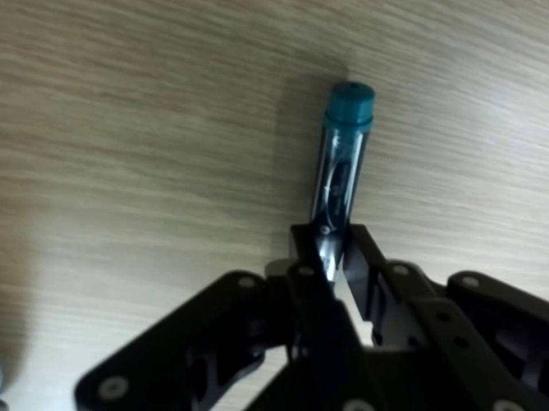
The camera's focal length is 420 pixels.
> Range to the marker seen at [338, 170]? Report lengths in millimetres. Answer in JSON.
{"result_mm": 142}
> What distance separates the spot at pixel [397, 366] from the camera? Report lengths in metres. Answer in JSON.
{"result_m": 0.092}
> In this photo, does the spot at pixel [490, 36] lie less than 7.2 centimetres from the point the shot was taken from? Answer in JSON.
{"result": false}
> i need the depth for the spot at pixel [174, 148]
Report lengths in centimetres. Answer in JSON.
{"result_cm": 14.2}
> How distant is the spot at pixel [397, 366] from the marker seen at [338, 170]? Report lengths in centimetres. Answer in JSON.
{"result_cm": 6.8}
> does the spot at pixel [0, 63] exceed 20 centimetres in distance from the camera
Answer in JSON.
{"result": false}
